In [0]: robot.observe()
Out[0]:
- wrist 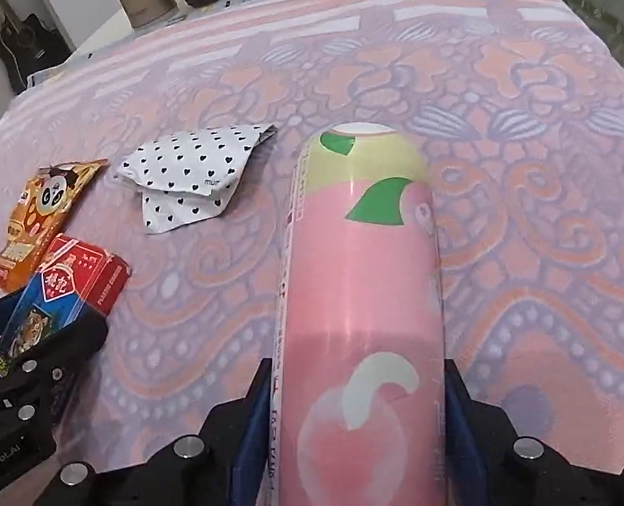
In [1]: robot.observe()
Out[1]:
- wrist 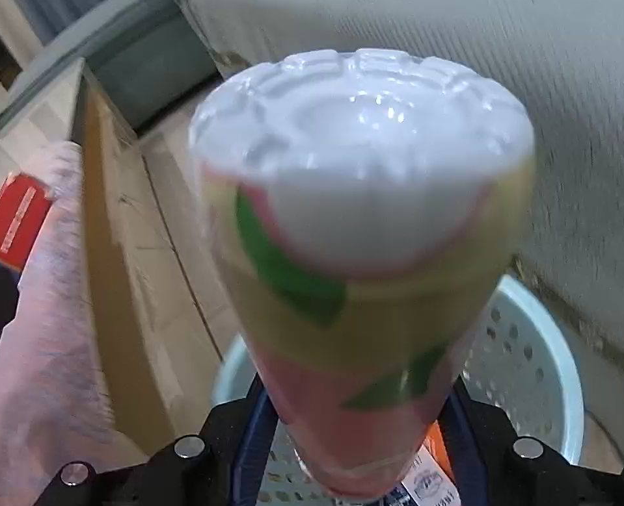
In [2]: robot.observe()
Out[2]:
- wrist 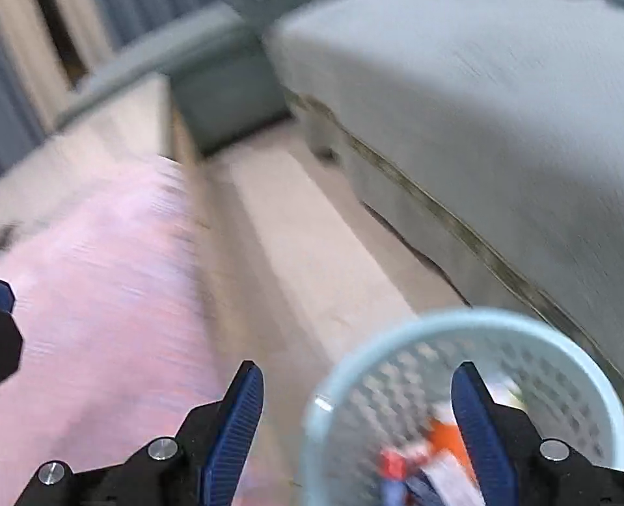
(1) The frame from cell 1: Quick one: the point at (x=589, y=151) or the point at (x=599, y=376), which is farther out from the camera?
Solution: The point at (x=599, y=376)
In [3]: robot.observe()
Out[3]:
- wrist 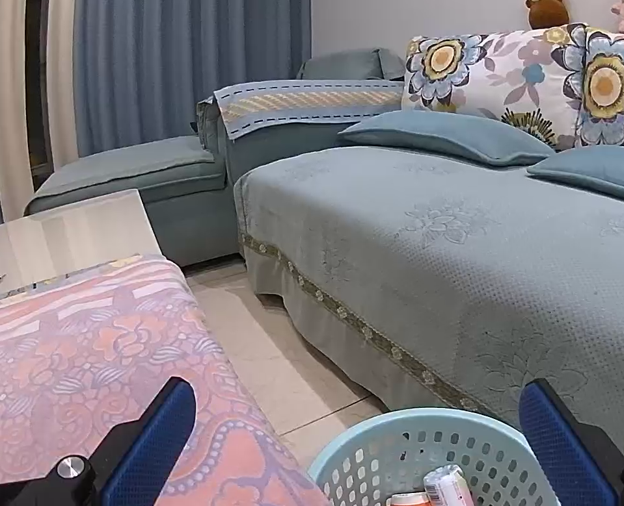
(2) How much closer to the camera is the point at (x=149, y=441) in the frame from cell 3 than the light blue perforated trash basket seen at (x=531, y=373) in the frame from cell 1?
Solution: 19.4 cm
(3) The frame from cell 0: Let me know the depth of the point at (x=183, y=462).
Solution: 7.1 cm
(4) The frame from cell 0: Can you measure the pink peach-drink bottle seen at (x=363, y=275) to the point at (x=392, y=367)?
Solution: 2.4 cm
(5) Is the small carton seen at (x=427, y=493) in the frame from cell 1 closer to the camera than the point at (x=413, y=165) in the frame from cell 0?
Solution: Nope
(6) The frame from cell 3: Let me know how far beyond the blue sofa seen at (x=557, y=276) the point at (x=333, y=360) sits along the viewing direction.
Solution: 47.8 cm
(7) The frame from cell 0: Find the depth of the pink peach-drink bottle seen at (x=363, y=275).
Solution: 9.9 cm
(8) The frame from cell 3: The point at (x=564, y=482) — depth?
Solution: 6.7 cm
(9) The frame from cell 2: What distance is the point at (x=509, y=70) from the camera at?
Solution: 34.6 cm
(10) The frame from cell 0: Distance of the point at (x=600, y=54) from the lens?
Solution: 19.8 cm
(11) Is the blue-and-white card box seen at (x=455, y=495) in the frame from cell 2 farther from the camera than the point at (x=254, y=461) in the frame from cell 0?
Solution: Yep
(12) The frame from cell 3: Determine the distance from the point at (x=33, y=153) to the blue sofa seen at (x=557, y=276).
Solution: 258.3 cm
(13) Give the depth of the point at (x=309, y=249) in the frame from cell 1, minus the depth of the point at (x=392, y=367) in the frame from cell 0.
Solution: -4.2 cm
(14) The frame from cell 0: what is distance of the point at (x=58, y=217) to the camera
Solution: 22.7 cm
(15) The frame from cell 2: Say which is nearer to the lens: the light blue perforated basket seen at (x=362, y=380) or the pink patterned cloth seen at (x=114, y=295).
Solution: The pink patterned cloth
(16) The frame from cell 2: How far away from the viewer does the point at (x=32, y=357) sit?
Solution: 27.8 cm
